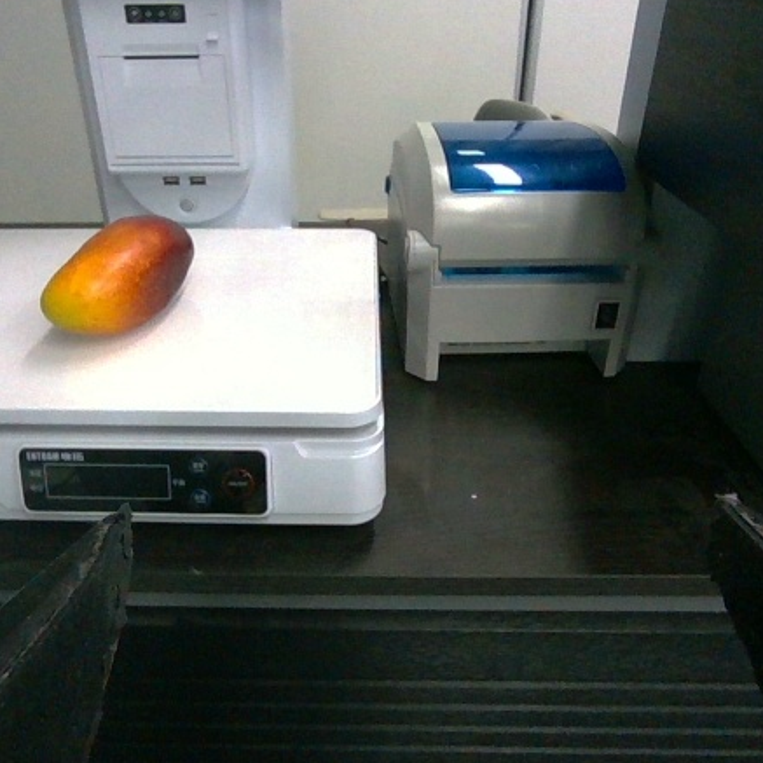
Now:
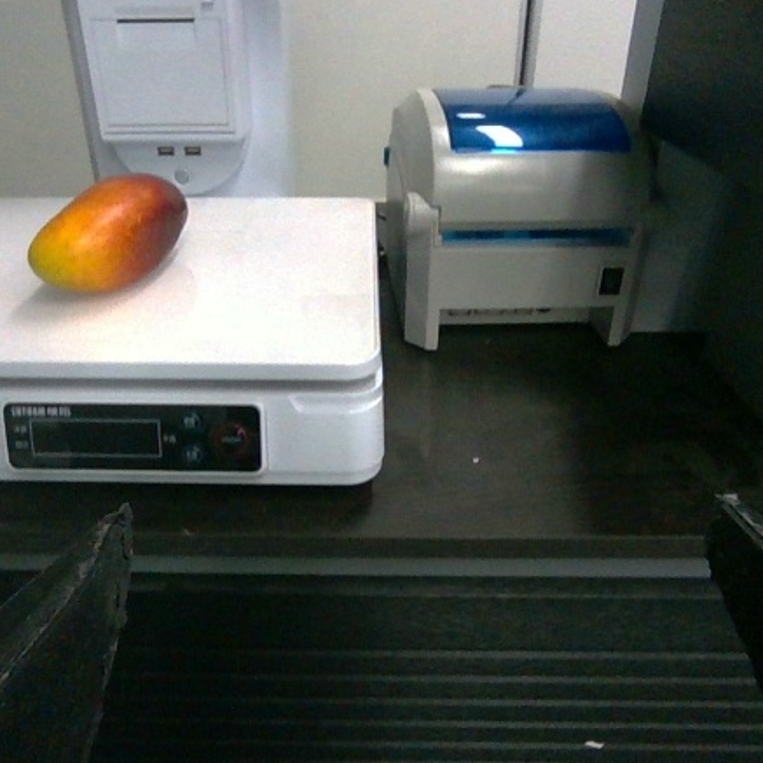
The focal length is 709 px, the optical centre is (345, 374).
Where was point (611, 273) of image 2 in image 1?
[607, 307]
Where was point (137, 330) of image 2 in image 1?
[146, 376]
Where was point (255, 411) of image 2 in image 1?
[261, 456]
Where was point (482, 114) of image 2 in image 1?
[481, 151]
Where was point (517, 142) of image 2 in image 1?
[516, 180]
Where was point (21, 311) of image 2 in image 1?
[35, 354]
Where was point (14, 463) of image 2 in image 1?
[30, 505]
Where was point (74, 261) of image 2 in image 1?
[85, 307]
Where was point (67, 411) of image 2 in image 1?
[80, 456]
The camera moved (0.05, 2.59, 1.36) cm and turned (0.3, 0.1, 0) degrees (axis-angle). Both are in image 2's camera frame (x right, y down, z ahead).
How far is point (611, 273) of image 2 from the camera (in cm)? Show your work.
Match in image 1: (607, 307)
Lens distortion: small
Without the rotation = (607, 307) rotated by (-0.3, -0.1, 0) degrees = (605, 311)
Parallax in y = 311 - 273 = 38 px
Pixels from centre = 311 - 374 = -63 px
Depth = (focal length × move down - pixels from centre × move ahead) / parallax = (709 × 2.59 - (-63) × 1.36) / 38 = (1836.31 - (-85.68)) / 38 = 1921.99 / 38 = 50.6 cm
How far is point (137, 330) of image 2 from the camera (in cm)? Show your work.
Match in image 1: (146, 376)
Lens distortion: small
Without the rotation = (146, 376) rotated by (-0.3, -0.1, 0) degrees = (145, 380)
Parallax in y = 380 - 330 = 50 px
Pixels from centre = 380 - 374 = 6 px
Depth = (focal length × move down - pixels from centre × move ahead) / parallax = (709 × 2.59 - 6 × 1.36) / 50 = (1836.31 - 8.16) / 50 = 1828.15 / 50 = 36.6 cm
